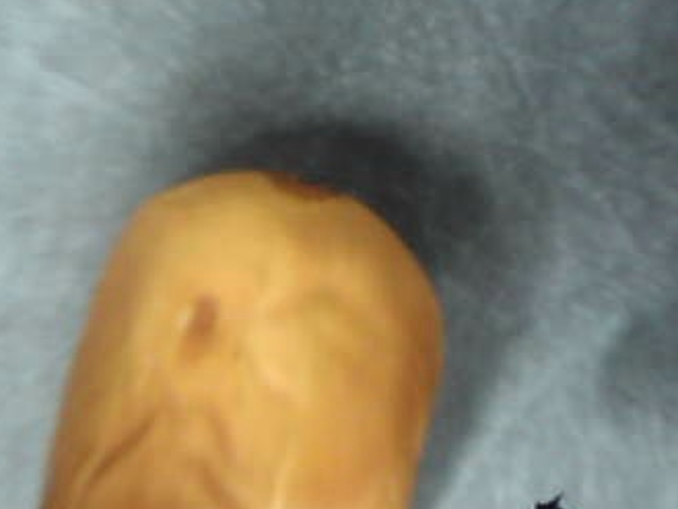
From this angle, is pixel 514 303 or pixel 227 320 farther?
pixel 514 303

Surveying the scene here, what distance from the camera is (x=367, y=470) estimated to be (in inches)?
4.29

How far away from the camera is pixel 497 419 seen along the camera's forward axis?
0.154 m

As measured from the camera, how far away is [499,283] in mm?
150

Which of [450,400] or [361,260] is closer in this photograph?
[361,260]

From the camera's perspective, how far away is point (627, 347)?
151 millimetres

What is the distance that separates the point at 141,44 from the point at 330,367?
0.064 meters

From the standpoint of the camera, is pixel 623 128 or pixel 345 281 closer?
pixel 345 281

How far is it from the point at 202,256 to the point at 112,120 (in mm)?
43

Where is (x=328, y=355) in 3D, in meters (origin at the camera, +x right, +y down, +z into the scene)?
(-0.001, 0.012, 0.109)

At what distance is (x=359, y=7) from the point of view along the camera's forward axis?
0.466 ft

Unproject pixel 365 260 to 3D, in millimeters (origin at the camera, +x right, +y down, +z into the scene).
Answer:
(3, 1, 116)

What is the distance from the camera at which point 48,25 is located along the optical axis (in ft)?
0.469

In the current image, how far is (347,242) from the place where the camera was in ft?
0.382

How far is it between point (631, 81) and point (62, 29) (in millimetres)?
85

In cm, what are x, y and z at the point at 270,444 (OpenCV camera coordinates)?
(-0.8, 2.2, 10.7)

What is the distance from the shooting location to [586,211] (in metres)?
0.147

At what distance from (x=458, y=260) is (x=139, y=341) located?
5.7 cm

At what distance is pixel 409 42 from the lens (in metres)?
0.143

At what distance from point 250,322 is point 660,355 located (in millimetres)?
74

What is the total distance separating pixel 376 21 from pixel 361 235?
40mm
